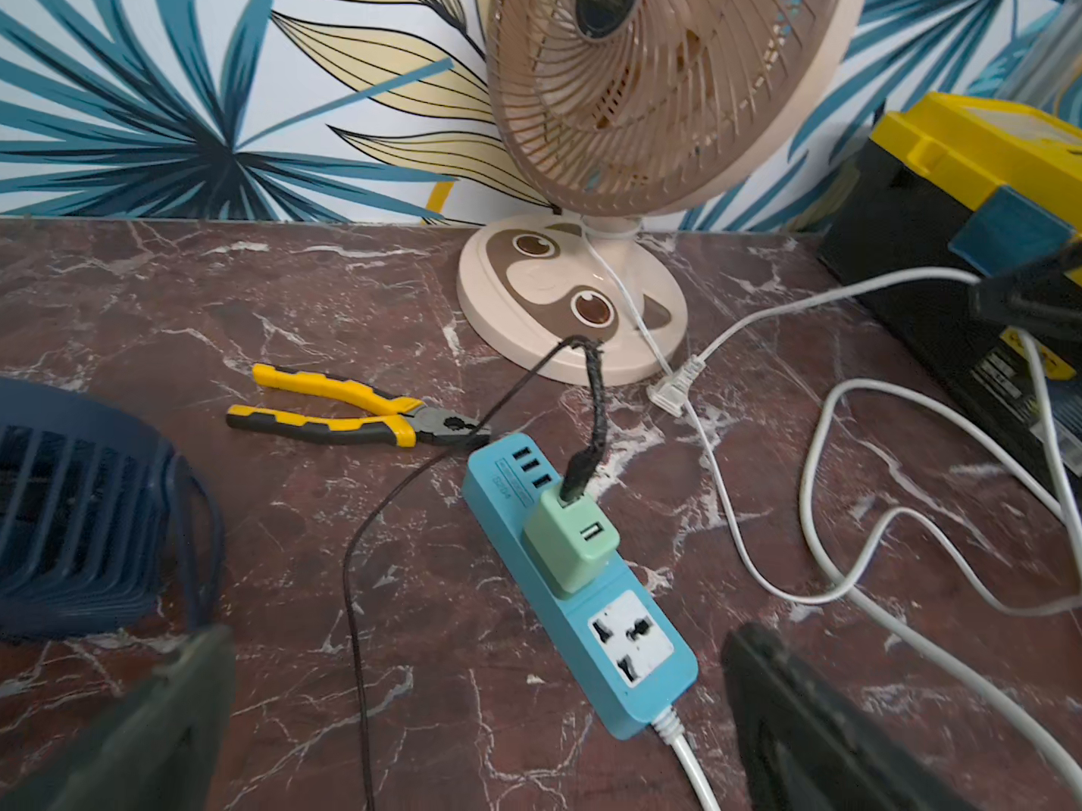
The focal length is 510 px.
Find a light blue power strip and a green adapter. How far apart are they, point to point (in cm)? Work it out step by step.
Light blue power strip: pixel (632, 672), depth ≈ 25.4 cm
Green adapter: pixel (571, 536), depth ≈ 24.5 cm
Offset across the image ≈ 7.4 cm
Depth offset = 25.4 - 24.5 = 0.9 cm
Distance = √(offset across the image² + depth offset²) = √(7.4² + 0.9²) = 7.5 cm
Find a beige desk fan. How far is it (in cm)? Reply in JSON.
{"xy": [672, 19], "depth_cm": 29.8}
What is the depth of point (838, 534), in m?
0.361
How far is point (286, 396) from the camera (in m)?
0.371
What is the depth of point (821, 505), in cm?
37.6
